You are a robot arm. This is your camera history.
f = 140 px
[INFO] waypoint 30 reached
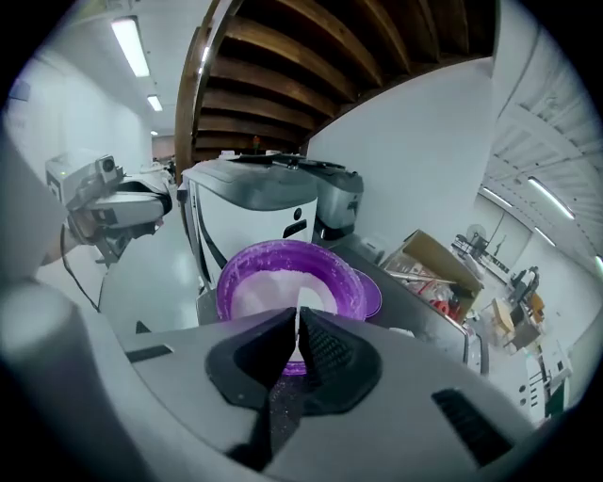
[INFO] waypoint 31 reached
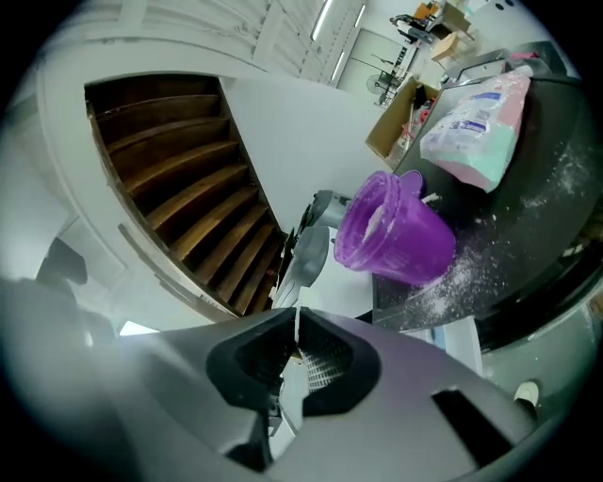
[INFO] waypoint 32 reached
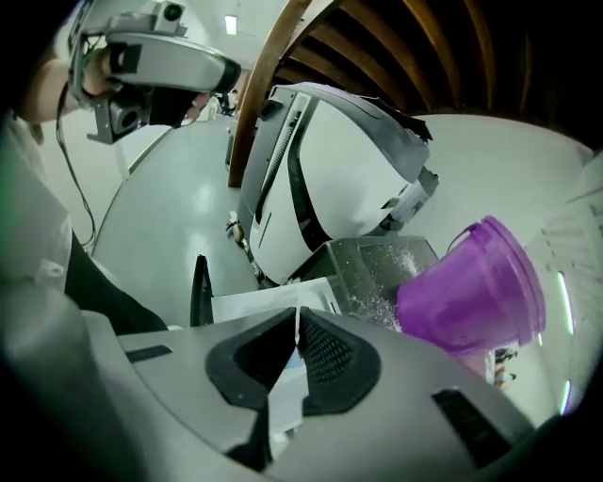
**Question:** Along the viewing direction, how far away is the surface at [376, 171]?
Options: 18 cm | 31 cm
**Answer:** 31 cm

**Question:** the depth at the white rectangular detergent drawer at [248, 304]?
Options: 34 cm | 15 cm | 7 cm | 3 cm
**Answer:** 15 cm

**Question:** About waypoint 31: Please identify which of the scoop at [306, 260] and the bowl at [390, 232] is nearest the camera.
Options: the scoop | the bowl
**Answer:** the bowl

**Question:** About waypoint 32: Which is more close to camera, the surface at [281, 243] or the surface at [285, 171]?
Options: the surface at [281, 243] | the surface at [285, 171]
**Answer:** the surface at [285, 171]

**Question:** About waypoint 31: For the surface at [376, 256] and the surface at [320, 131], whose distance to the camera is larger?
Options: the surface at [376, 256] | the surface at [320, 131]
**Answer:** the surface at [320, 131]

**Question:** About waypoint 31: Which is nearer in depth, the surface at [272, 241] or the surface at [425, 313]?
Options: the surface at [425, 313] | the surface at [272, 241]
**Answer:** the surface at [425, 313]

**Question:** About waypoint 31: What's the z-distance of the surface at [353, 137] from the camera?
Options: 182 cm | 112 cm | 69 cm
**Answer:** 112 cm

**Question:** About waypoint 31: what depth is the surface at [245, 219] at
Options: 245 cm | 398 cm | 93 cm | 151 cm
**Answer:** 151 cm

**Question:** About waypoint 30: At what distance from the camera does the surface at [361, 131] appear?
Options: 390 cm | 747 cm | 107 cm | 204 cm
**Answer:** 107 cm

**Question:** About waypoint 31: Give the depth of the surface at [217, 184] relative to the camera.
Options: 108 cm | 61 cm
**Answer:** 108 cm

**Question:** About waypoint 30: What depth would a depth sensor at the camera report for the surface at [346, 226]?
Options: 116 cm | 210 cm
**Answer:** 116 cm

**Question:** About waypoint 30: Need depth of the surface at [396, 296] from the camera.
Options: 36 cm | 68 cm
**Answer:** 36 cm

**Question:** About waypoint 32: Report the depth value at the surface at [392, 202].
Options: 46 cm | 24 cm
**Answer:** 46 cm

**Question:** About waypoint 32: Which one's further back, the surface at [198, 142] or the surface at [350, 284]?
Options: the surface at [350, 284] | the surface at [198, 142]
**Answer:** the surface at [198, 142]

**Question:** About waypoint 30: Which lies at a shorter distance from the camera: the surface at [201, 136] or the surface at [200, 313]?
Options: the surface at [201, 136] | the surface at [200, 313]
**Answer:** the surface at [200, 313]

